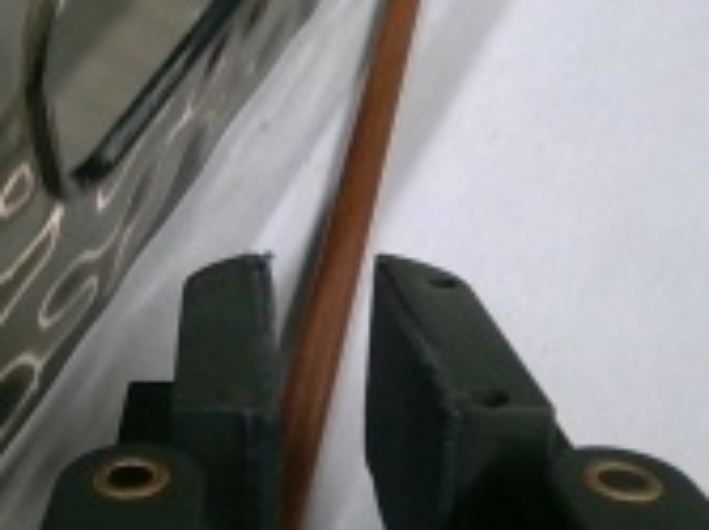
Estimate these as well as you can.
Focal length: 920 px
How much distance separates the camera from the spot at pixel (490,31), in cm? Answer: Around 16.8 cm.
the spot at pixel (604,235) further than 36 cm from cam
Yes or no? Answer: no
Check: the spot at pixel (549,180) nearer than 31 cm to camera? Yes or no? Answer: yes
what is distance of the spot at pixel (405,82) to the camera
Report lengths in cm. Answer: Around 15.8 cm.
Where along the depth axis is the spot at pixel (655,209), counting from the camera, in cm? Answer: It's about 15.4 cm away.
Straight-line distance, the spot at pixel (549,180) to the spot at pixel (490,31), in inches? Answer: Best guess: 1.3 in.
